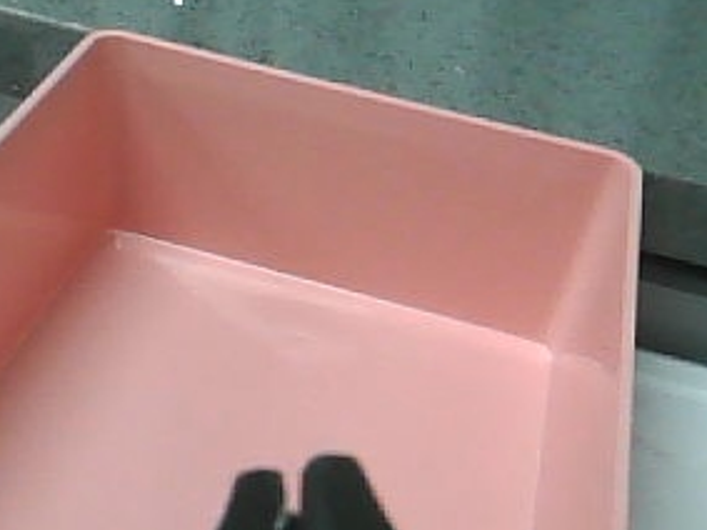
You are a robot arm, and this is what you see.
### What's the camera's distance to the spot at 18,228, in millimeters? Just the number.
473

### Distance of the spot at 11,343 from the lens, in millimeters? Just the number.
490

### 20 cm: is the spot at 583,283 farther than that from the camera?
yep

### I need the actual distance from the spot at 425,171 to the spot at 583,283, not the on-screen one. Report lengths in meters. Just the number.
0.082

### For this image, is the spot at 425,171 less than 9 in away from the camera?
nope

